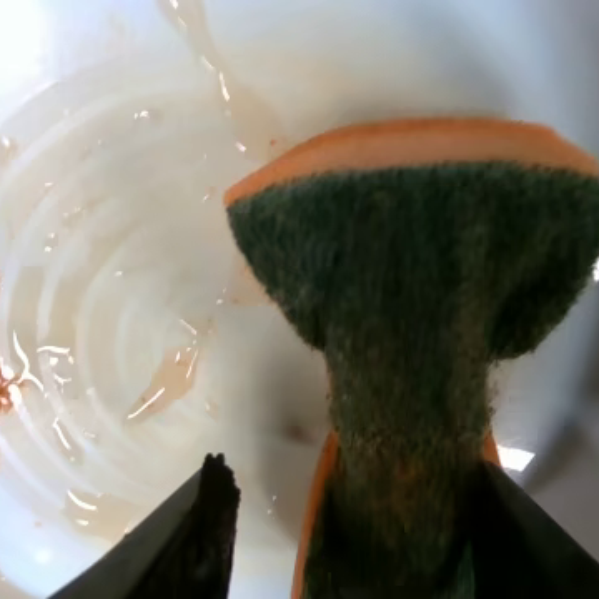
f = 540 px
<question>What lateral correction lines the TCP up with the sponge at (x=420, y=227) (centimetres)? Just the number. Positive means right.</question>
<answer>+0.9</answer>
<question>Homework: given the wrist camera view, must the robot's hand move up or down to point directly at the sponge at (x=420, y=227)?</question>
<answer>up</answer>
